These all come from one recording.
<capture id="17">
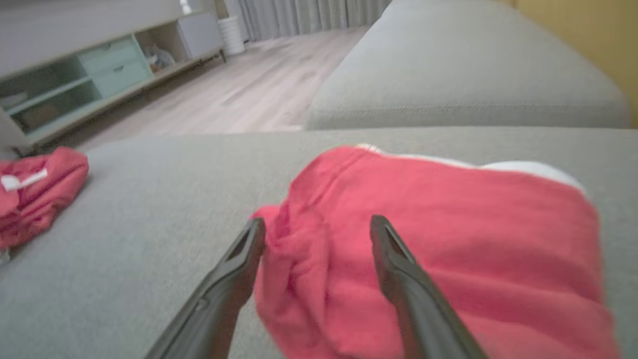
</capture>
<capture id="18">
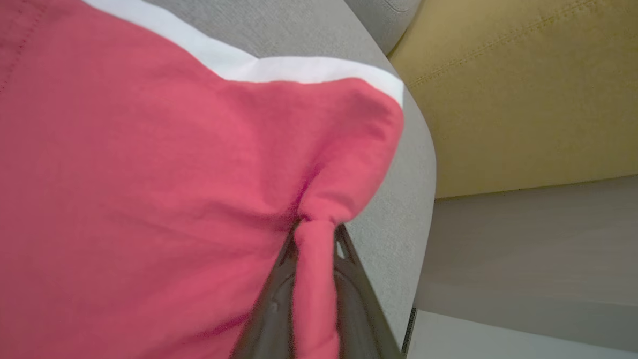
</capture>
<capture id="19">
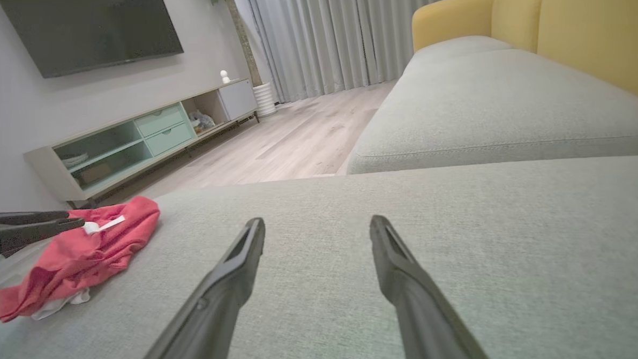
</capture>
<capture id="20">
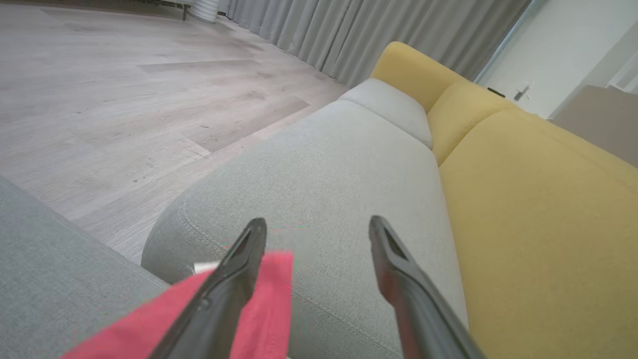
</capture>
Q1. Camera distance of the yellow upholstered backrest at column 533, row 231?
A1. It's 501mm away.

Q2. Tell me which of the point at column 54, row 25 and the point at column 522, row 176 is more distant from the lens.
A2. The more distant is the point at column 54, row 25.

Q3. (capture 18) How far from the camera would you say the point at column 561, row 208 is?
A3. The point at column 561, row 208 sits about 422mm away.

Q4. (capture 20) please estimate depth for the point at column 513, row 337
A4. 391mm.

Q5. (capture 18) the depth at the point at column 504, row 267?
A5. 433mm, roughly.

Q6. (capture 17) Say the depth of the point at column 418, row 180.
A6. I'd estimate 152mm.

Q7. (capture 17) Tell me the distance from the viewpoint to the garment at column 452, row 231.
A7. The depth is 125mm.

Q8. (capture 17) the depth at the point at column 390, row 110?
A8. I'd say 497mm.

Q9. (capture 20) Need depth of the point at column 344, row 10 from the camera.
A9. It's 2978mm away.

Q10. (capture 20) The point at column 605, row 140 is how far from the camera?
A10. 882mm.

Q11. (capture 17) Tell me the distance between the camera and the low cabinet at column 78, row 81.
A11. Close to 1656mm.

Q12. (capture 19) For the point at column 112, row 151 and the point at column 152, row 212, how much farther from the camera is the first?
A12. Depth difference is 1390mm.

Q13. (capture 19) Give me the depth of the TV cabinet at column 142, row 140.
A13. Approximately 1902mm.

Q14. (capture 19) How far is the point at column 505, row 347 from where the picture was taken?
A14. Around 131mm.

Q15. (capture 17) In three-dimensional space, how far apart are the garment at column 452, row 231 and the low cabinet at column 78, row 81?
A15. Looks like 2306mm.

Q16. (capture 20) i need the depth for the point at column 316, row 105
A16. 2152mm, roughly.

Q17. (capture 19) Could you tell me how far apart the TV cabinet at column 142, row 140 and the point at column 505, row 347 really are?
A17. 2276mm

